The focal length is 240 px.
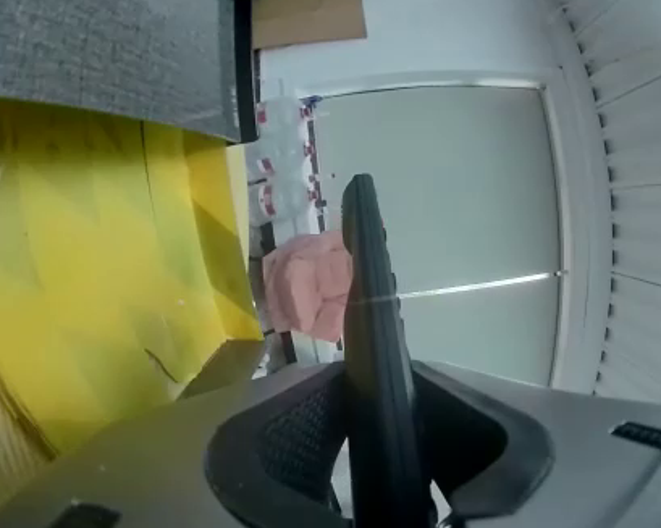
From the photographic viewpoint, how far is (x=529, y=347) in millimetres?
1708

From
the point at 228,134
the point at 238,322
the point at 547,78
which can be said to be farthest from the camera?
the point at 547,78

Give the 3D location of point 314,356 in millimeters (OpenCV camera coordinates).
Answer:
(-140, 731, 1917)

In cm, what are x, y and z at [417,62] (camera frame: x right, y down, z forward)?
(58.4, -148.4, 136.2)

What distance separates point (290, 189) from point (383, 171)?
0.73 metres

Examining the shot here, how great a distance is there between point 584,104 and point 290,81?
2.35 meters

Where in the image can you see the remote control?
(367, 299)

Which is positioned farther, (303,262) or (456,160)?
(456,160)

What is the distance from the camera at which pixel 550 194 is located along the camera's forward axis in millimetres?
1469

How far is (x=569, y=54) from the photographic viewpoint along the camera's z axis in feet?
3.17

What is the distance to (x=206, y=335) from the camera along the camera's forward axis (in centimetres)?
23.2

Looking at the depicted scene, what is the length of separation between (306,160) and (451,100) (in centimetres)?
125.6

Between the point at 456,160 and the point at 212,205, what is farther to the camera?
the point at 456,160

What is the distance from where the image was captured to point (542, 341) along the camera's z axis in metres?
1.67

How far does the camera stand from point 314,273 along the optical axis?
4.973ft

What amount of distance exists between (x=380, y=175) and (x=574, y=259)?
175.5 cm

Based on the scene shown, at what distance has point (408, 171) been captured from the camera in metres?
1.70

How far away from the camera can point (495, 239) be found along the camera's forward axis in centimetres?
164.0
